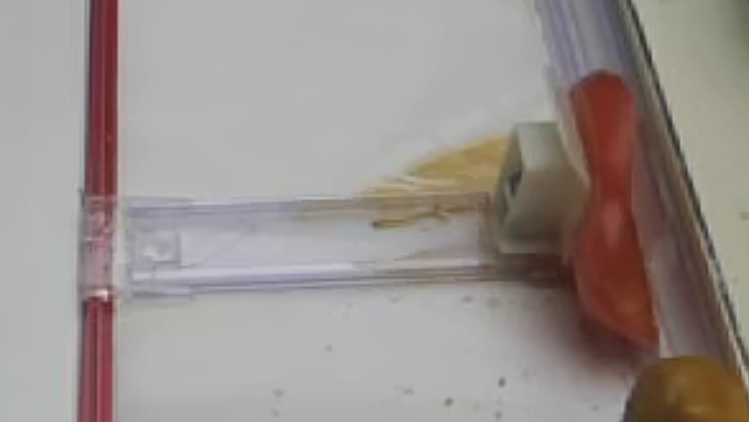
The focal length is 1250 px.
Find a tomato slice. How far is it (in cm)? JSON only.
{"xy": [609, 272], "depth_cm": 34.9}
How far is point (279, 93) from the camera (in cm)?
43.0
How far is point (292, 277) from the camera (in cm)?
38.7
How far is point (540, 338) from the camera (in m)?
0.373
